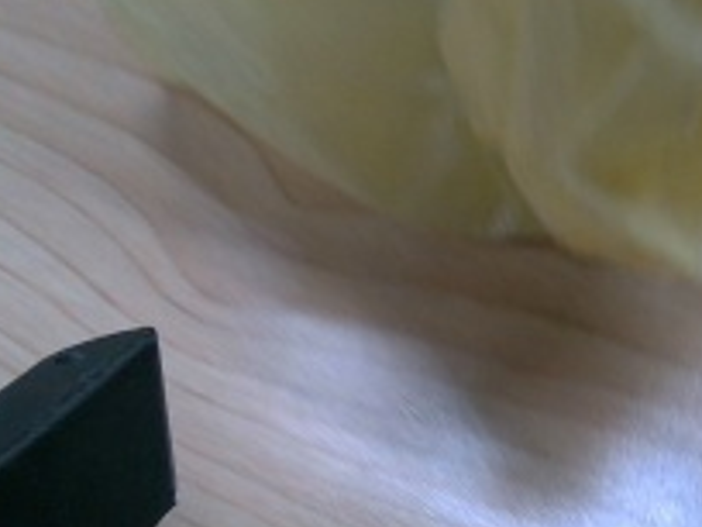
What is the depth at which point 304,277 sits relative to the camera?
14.7cm

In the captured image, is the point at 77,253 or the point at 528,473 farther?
the point at 77,253

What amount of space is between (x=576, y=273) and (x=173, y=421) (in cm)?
7.8

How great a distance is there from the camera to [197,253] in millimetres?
153

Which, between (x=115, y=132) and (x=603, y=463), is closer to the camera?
(x=603, y=463)

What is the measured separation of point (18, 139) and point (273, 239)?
0.208ft

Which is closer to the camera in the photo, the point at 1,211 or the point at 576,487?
the point at 576,487

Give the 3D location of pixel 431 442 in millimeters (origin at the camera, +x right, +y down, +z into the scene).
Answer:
(14, 31, 127)

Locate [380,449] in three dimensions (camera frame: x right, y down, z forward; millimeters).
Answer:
(5, 32, 128)

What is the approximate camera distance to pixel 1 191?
168mm

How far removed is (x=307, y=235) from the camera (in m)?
0.151

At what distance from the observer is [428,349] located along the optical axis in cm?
13.6

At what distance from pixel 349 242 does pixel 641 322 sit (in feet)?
0.190

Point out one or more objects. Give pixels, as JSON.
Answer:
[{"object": "yellow bag", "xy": [562, 53]}]

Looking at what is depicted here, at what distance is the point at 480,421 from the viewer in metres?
0.127

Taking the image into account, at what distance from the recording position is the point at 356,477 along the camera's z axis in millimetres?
127

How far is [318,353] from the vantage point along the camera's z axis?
0.456ft

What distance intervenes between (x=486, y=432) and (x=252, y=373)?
4.4 cm
